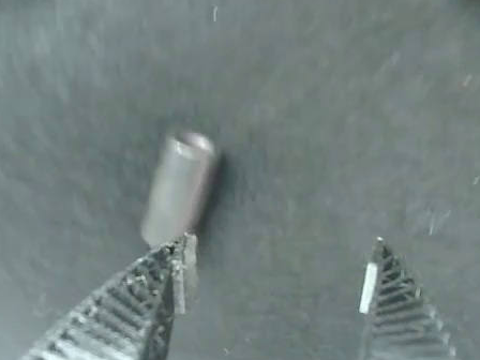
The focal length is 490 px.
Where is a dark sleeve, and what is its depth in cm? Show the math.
Location: (177, 188)
Endpoints: (151, 183), (205, 199)
Apparent span = sqrt((205 - 151)^2 + (199 - 183)^2) = 56 px
True span ≈ 2.3 cm
Depth = focal length * true span / apparent span = 490 * 2.3 / 56 = 20.1 cm
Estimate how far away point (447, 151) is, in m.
0.149
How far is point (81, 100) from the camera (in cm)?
19.6
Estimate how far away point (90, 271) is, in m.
0.225
